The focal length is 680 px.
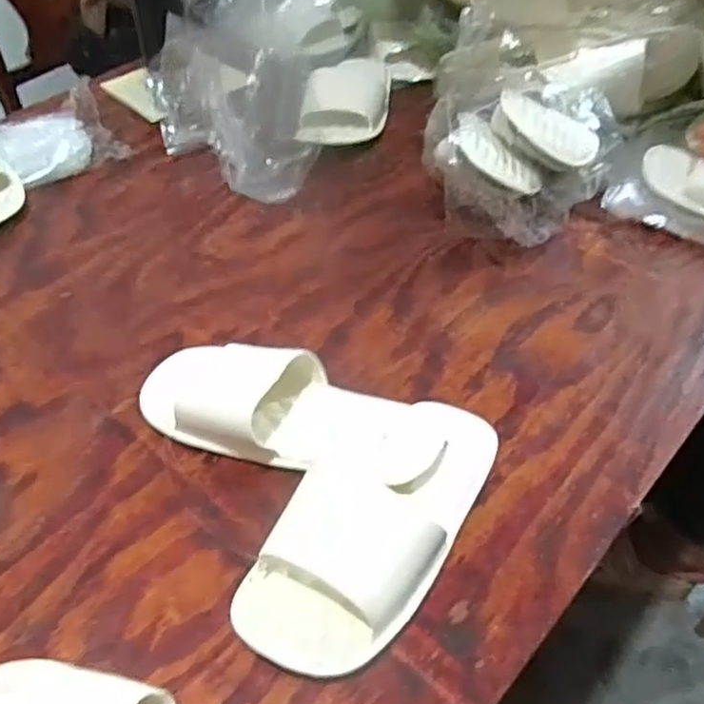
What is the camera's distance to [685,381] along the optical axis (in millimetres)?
560

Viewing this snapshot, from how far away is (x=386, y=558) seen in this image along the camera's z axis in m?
0.402

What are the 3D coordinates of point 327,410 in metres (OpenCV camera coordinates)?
(-0.020, 0.046, 0.518)

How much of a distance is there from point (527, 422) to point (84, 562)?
339 millimetres

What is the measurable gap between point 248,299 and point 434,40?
50.3cm

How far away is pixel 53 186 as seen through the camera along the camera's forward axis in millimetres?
791

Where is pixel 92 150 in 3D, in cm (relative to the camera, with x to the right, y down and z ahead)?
(-31.8, -24.3, 83.0)

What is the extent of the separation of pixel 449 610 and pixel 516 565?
0.055 m

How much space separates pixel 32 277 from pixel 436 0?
2.087 feet

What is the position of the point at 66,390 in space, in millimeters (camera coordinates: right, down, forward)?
(-241, 33, 553)

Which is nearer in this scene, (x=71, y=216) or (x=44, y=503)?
(x=44, y=503)

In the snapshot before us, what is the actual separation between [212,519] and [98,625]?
0.332 ft

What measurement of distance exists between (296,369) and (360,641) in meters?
0.226

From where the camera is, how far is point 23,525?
1.503 feet

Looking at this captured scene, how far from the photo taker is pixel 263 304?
632 millimetres

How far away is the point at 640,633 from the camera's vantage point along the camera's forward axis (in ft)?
3.487

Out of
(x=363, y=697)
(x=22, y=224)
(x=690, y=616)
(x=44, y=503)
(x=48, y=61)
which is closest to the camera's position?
(x=363, y=697)

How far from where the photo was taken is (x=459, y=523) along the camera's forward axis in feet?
1.499

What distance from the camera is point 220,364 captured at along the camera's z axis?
52.1cm

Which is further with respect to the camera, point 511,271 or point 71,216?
point 71,216

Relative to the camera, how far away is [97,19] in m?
1.271

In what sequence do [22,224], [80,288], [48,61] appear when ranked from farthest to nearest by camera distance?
[48,61] → [22,224] → [80,288]

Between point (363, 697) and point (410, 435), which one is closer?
point (363, 697)
